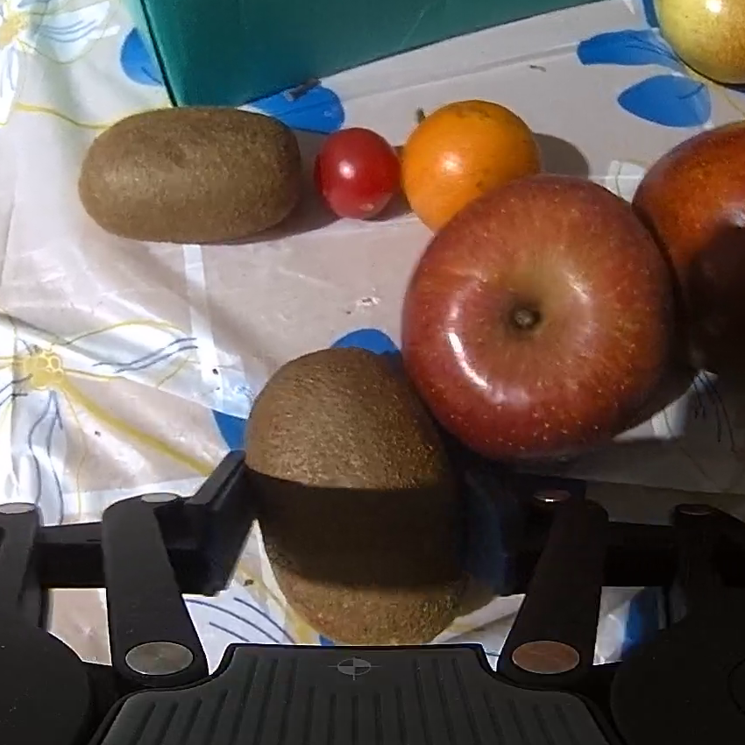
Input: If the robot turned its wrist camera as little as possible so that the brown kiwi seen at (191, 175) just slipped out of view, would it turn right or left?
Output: right
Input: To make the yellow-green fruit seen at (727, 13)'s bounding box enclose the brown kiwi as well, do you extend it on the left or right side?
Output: left
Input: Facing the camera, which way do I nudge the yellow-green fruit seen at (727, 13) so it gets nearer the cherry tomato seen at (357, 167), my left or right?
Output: right
